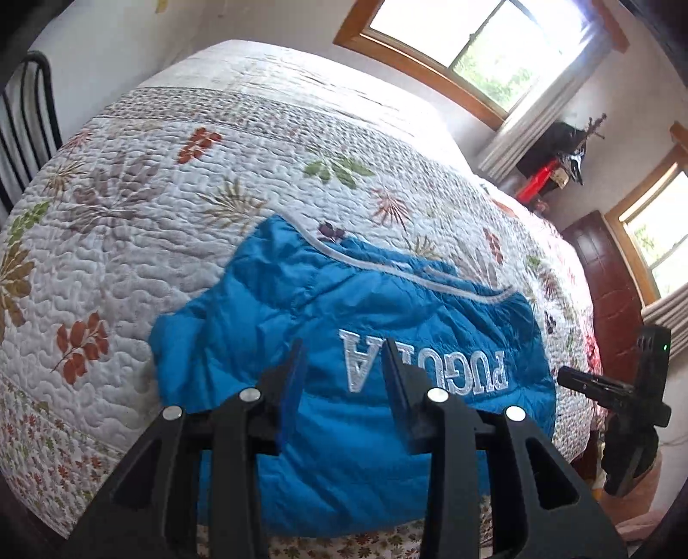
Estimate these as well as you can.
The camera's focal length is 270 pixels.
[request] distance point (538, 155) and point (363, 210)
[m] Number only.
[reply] 2.307
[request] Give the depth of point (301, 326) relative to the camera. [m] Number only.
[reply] 0.200
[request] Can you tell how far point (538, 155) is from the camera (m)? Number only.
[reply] 1.644
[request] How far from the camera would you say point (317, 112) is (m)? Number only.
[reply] 0.487
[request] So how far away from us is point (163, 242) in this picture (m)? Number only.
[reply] 0.234
